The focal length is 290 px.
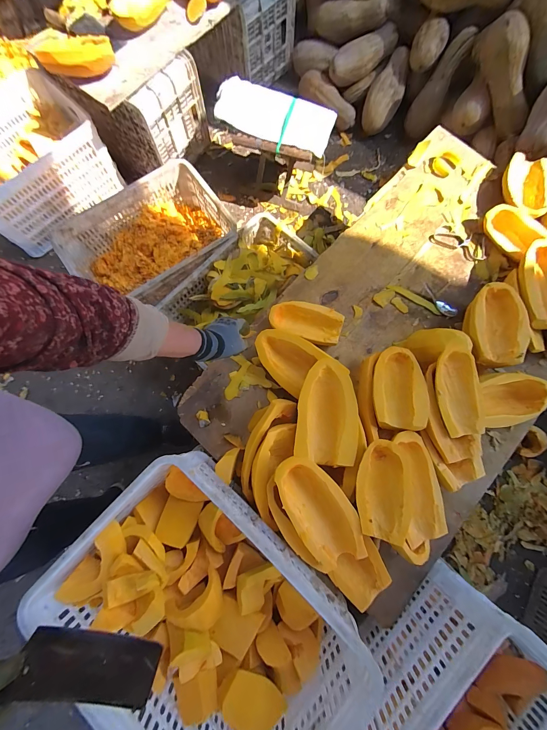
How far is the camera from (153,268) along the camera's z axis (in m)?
1.03

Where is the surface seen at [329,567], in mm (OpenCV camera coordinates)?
(107, 386, 548)

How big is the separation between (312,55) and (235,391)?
1486mm

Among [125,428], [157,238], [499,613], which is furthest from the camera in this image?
[157,238]

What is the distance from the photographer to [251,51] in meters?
1.13

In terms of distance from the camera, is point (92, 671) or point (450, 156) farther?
point (450, 156)

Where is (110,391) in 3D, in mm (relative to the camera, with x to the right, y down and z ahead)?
(-614, 100, 1081)

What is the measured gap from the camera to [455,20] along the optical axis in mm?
1058

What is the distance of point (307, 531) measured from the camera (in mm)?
553

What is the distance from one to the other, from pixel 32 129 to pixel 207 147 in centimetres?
64.1

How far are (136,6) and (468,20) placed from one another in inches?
45.63

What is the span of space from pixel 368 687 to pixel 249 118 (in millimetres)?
1546

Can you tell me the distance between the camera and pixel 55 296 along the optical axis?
0.25 metres

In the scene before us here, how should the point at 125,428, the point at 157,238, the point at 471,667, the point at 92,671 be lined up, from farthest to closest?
the point at 157,238 > the point at 125,428 > the point at 471,667 > the point at 92,671

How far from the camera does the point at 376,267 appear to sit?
2.688 feet

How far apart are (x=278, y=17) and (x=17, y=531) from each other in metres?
1.79

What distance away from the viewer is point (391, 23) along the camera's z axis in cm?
111.1

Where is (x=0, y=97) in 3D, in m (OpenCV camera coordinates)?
(-1.059, -1.034, 1.111)

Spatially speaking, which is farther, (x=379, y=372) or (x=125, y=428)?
(x=125, y=428)

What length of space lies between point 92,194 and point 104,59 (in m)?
0.43

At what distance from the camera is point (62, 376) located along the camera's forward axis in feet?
3.53

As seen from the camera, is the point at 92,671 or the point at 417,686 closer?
the point at 92,671

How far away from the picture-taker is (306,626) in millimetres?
571
